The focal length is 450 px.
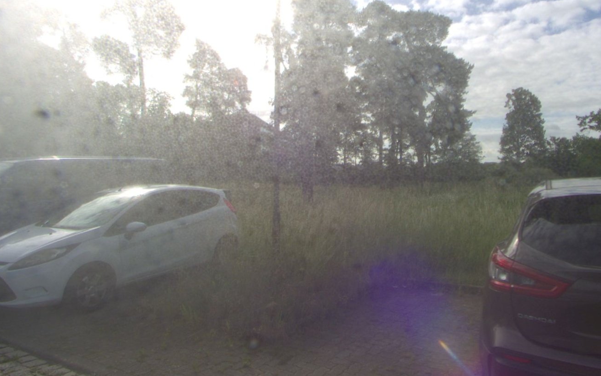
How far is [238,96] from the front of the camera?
213 ft

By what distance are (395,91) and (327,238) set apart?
42210 millimetres

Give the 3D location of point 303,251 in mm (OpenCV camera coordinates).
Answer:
(40, 852, 6336)

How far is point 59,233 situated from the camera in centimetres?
580

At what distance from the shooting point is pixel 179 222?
691 cm

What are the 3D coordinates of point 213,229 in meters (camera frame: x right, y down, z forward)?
(-1.41, 0.65, 7.45)

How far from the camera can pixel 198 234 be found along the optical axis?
7184mm

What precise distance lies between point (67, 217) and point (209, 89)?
64.2 metres

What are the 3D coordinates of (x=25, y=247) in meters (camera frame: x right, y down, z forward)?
(-3.23, 0.68, 5.49)

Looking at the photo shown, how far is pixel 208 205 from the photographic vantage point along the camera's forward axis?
25.4 ft

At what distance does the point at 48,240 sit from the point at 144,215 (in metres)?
2.03

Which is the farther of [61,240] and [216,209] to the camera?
[216,209]

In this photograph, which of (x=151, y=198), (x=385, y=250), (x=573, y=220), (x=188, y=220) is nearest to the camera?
(x=573, y=220)

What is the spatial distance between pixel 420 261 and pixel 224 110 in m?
65.0

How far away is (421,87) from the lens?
47527 mm

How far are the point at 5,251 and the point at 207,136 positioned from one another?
6564 cm

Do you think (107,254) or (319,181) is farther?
(319,181)

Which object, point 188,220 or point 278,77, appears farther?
point 188,220

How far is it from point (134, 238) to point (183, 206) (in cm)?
208

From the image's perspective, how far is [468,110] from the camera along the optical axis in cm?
4542

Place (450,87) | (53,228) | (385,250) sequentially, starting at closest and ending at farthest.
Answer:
1. (53,228)
2. (385,250)
3. (450,87)

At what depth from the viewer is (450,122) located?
45.6 meters

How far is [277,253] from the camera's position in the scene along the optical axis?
239 inches
